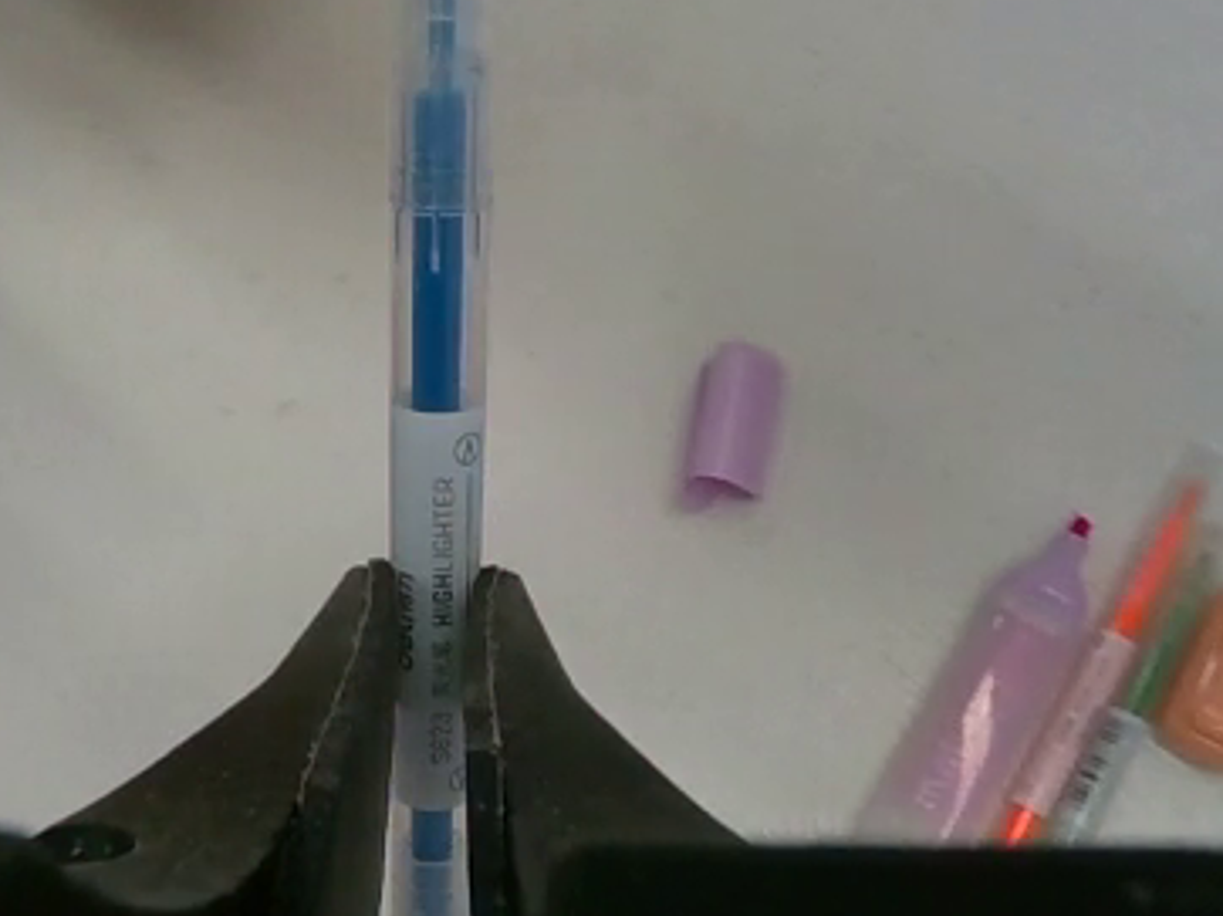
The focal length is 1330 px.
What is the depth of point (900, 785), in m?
0.33
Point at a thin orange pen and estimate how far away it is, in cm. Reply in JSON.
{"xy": [1136, 603], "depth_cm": 32.6}
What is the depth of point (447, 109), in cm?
13.2
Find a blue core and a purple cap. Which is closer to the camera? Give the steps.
Blue core: pixel (434, 231), depth ≈ 13.4 cm
Purple cap: pixel (731, 424), depth ≈ 35.1 cm
Depths: 13.4 < 35.1
Closer to the camera: blue core
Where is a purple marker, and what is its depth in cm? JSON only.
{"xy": [1001, 674], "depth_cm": 32.4}
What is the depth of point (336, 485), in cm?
39.6
